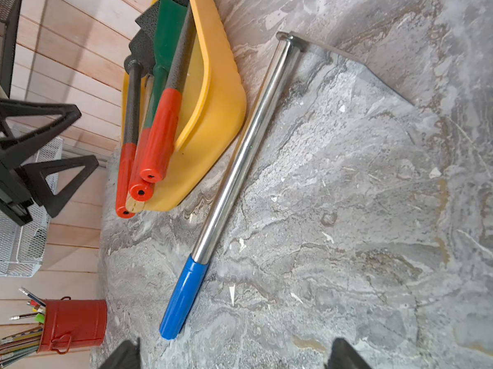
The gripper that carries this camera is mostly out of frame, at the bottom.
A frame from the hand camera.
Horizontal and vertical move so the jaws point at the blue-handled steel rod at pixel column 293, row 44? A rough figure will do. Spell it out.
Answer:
Two inches right, four inches up
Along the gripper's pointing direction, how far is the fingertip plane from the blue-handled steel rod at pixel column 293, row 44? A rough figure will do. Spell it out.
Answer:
Nine inches
